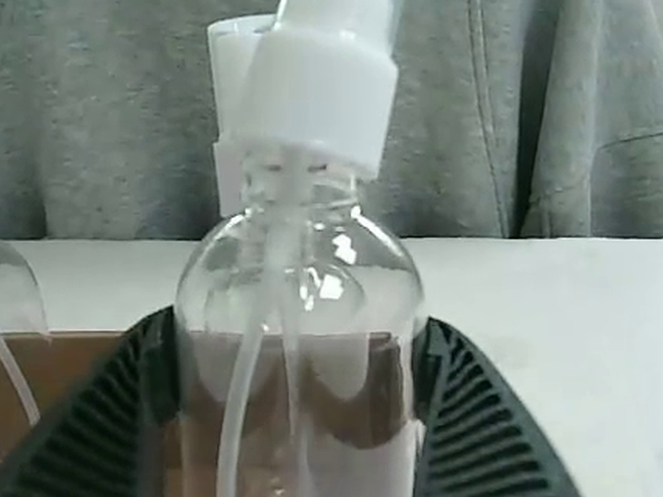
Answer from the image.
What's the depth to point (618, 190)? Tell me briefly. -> Looks like 16.9 in.
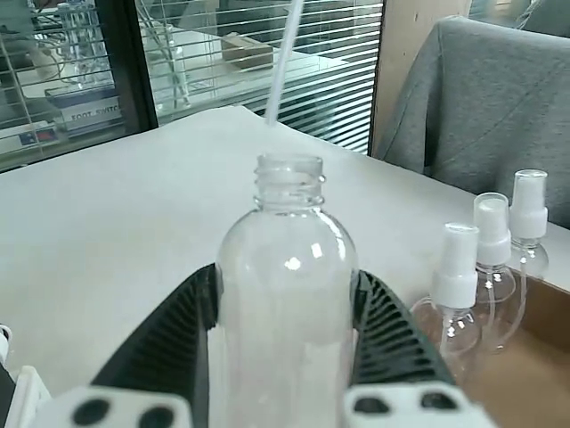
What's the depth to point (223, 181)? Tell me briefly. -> Looks like 21.4 in.
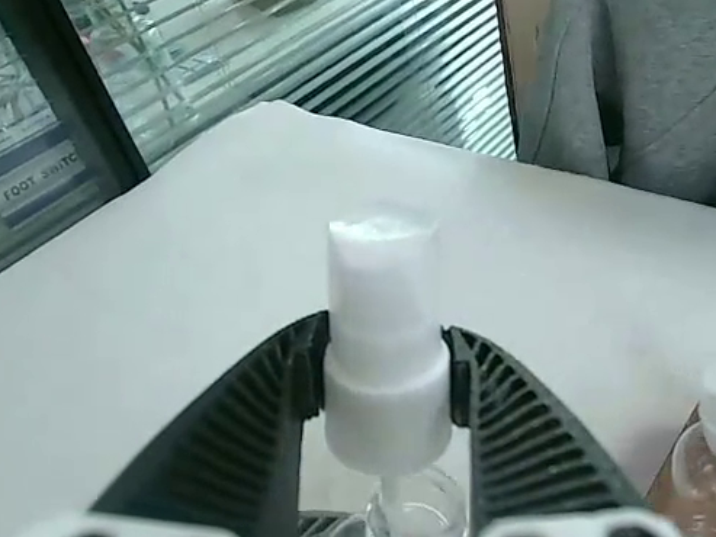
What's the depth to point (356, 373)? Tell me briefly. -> Looks like 4.8 in.
